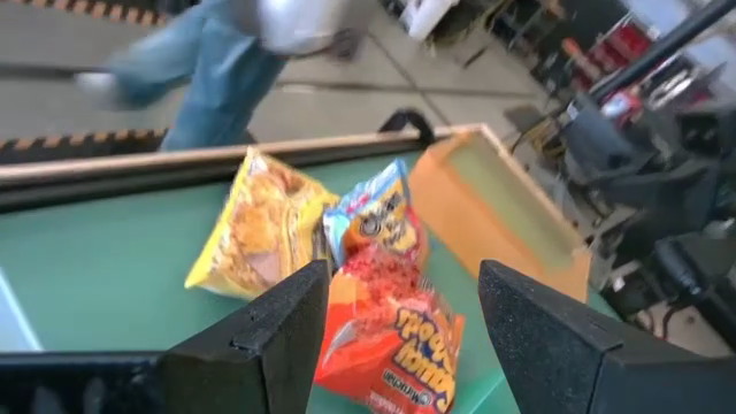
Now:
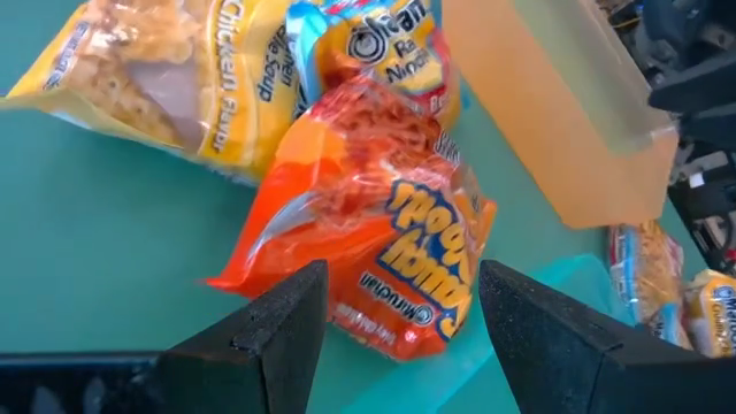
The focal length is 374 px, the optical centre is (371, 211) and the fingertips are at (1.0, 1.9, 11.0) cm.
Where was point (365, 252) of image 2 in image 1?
[385, 355]
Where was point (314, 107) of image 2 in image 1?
[344, 267]
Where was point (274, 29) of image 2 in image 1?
[314, 223]
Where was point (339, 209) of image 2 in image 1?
[369, 329]
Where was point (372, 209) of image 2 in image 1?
[387, 328]
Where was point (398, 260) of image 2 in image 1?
[405, 360]
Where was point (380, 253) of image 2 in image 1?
[393, 355]
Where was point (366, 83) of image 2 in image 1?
[374, 252]
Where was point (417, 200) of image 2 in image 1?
[412, 319]
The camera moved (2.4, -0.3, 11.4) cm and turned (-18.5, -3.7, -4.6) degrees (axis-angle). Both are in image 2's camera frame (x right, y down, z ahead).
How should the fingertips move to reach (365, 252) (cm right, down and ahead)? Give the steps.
Match in image 1: (385, 355)
Lens distortion: small
With the camera's turn undone = (385, 355) rotated by (18.5, 3.7, 4.6) degrees = (402, 230)
Shift in x = 402 − 365 = 37 px
Pixels from centre = 402 − 371 = 31 px
Depth = (focal length × move right − pixels from centre × move ahead) / shift = (374 × 2.4 − 31 × 11.4) / 37 = (897.6 − 353.4) / 37 = 544.2 / 37 = 14.7 cm
Right of the camera = (x − centre x) × depth / focal length = (365 − 371) × 14.7 / 374 = -0.2 cm
Down from the camera = (y − centre y) × depth / focal length = (252 − 211) × 14.7 / 374 = 1.6 cm
From the fingertips = (right, down, depth) − fingertips = (-0.2, 1.6, 14.7) − (1.0, 1.9, 11.0) = (-1.2, -0.3, 3.7) cm
Between the fingers? no
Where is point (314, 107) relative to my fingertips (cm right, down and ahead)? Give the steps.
Match in image 1: (344, 267)
Lens distortion: small
With the camera's turn undone = (344, 267) rotated by (18.5, 3.7, 4.6) degrees = (369, 144)
Shift in x = 369 − 314 = 55 px
Pixels from centre = 369 − 371 = -2 px
Depth = (focal length × move right − pixels from centre × move ahead) / shift = (374 × 2.4 − (-2) × 11.4) / 55 = (897.6 − (-22.8)) / 55 = 920.4 / 55 = 16.7 cm
Right of the camera = (x − centre x) × depth / focal length = (314 − 371) × 16.7 / 374 = -2.5 cm
Down from the camera = (y − centre y) × depth / focal length = (107 − 211) × 16.7 / 374 = -4.6 cm
From the fingertips = (right, down, depth) − fingertips = (-2.5, -4.6, 16.7) − (1.0, 1.9, 11.0) = (-3.5, -6.5, 5.7) cm
Between the fingers? no
